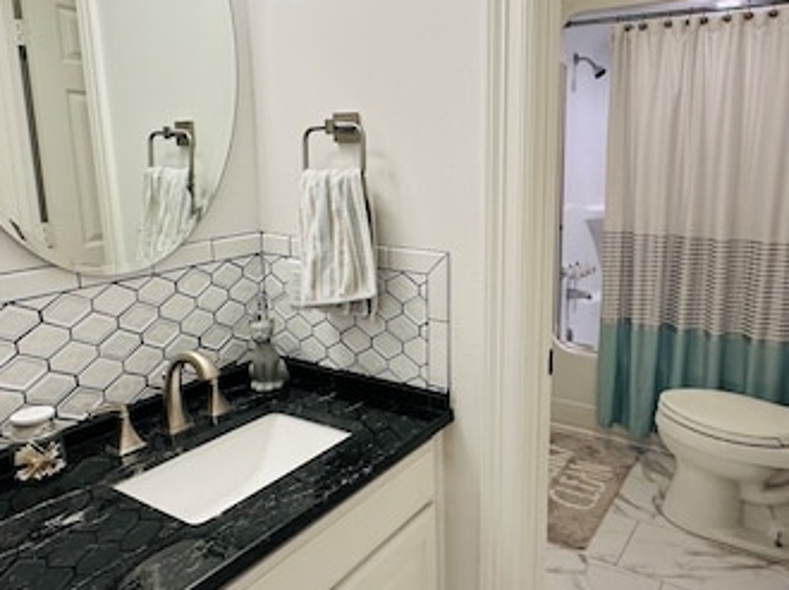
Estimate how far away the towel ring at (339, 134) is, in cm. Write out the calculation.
Endpoints: (359, 113), (359, 170)
Actual size ≈ 12.7 cm
Size in pixels = 170 - 113 = 57 px
Focal length ≈ 590 px
Depth = focal length × actual size / size in pixels = 590 × 12.7 / 57 = 131.5 cm
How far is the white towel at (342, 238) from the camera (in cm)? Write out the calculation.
Endpoints: (338, 167), (338, 306)
Actual size ≈ 30.4 cm
Size in pixels = 306 - 167 = 139 px
Depth = focal length × actual size / size in pixels = 590 × 30.4 / 139 = 129.0 cm
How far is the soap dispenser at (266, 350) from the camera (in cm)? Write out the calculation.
Endpoints: (259, 314), (271, 392)
Actual size ≈ 19.5 cm
Size in pixels = √((271 - 259)² + (392 - 314)²) = 79 px
Depth = focal length × actual size / size in pixels = 590 × 19.5 / 79 = 145.6 cm
